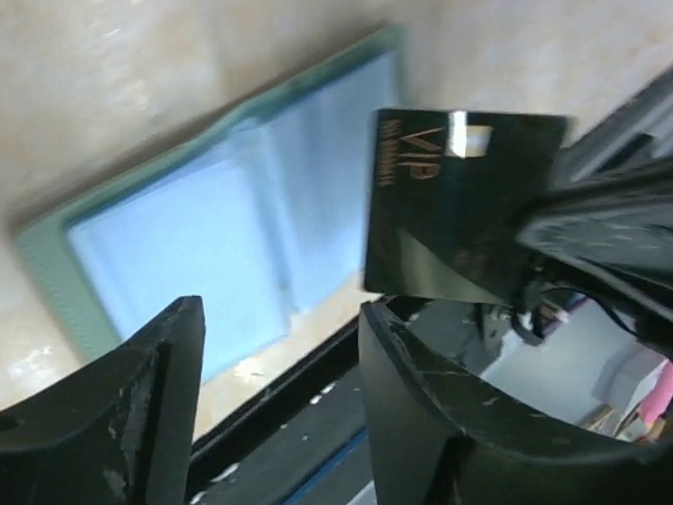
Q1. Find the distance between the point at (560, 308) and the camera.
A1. 50.9 centimetres

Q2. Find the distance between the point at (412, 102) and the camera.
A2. 26.0 centimetres

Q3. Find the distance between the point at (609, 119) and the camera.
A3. 41.4 centimetres

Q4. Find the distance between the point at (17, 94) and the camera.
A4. 14.6 centimetres

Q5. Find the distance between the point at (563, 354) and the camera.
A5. 56.7 centimetres

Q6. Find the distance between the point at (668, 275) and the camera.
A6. 19.3 centimetres

